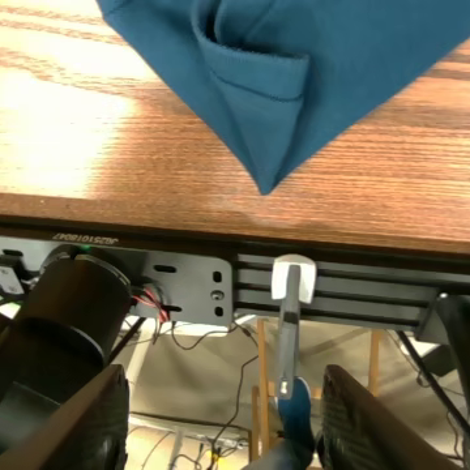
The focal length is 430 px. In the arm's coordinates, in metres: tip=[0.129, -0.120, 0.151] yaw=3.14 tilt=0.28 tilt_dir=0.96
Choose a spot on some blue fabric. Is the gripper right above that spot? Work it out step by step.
Blue fabric: at (281, 67)
Spot straight below the gripper: (275, 123)
Gap right in the image ≈ 0.001 m
Gap up in the image ≈ 0.029 m
Image right, in the arm's axes = (cos(yaw), sin(yaw)) = (cos(3.14), sin(3.14)) = (-1.000, 0.002)
Image up, in the arm's axes = (-sin(yaw), cos(yaw)) = (-0.002, -1.000)
Move = gap right × image right + gap up × image up = 0.001 × (-1.000, 0.002) + 0.029 × (-0.002, -1.000) = (-0.001, -0.029) m
New position = tip + move = (0.129, -0.120) + (-0.001, -0.029) = (0.128, -0.149) m
Length of the move = √((-0.001)² + (-0.029)²) = 0.029 m
Lined up (within 0.02 m)? 0.029 ≥ 0.02, so no
